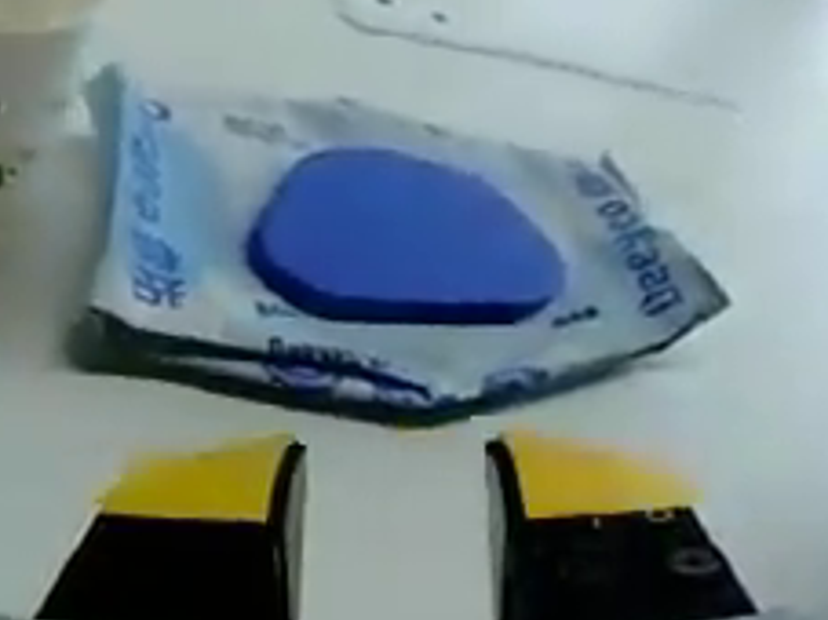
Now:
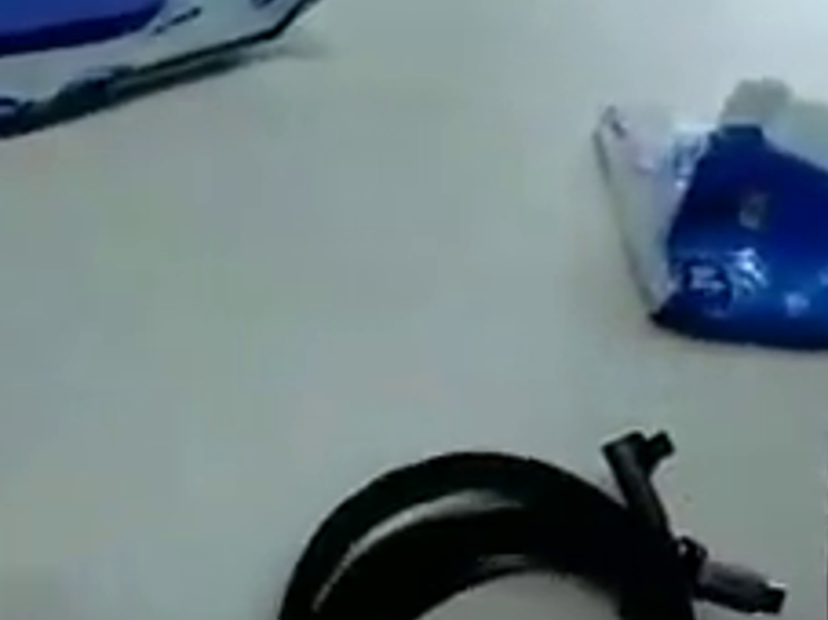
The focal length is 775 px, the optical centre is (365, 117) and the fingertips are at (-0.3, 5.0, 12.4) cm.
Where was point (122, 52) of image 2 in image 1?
[531, 350]
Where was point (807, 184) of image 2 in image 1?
out of view
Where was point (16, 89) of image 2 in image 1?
[427, 374]
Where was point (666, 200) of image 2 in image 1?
out of view
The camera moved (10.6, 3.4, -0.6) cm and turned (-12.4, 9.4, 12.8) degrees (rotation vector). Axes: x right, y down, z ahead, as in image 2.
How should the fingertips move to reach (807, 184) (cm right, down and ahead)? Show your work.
Match in image 1: out of view, so can't triangulate
Depth by eye: about 26.3 cm
Right of the camera: about 17.1 cm
Down from the camera: about 2.6 cm
Offset = (right, down, depth) - fingertips = (17.1, 2.6, 26.3) - (-0.3, 5.0, 12.4) = (17.4, -2.4, 13.9) cm
Would the fingertips close on that exact spot? no
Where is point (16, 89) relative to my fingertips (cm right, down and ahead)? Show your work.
Match in image 1: (427, 374)
Lens distortion: too large to triangulate
Depth by eye: about 23.1 cm
Right of the camera: about -11.2 cm
Down from the camera: about -0.9 cm
Offset = (right, down, depth) - fingertips = (-11.2, -0.9, 23.1) - (-0.3, 5.0, 12.4) = (-10.9, -5.9, 10.7) cm
Would the fingertips close on that exact spot? no
